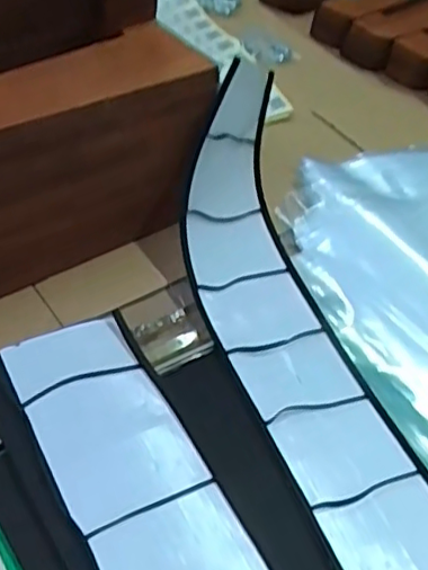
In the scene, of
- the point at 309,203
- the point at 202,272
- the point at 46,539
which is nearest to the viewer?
the point at 46,539

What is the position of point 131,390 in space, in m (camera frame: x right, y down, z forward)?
(-0.058, 0.074, 0.466)

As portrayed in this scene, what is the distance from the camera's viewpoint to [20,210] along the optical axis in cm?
46.3

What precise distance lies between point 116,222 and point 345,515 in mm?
282

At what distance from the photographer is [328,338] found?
1.774ft

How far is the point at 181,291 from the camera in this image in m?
0.57

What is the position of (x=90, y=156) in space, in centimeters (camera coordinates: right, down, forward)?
(-8.8, -9.2, 47.3)

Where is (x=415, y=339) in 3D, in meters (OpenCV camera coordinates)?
(0.161, 0.044, 0.552)

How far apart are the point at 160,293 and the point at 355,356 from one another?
0.17 meters

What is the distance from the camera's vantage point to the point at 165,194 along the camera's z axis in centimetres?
56.6

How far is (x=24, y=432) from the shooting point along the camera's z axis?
43.2 cm

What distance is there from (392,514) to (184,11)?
693mm

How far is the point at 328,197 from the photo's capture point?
643mm

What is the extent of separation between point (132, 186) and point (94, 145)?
65mm

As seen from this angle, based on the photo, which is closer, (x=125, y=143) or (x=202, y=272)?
(x=125, y=143)

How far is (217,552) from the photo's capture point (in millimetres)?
400

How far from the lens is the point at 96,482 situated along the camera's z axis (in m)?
0.41

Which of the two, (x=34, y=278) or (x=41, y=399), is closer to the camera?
(x=41, y=399)

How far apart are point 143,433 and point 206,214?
0.20 m

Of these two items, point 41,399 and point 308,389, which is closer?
point 41,399

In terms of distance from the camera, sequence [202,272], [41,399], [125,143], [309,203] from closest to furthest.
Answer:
[41,399] < [125,143] < [202,272] < [309,203]

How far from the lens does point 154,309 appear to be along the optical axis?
1.820ft

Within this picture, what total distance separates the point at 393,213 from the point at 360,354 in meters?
0.17
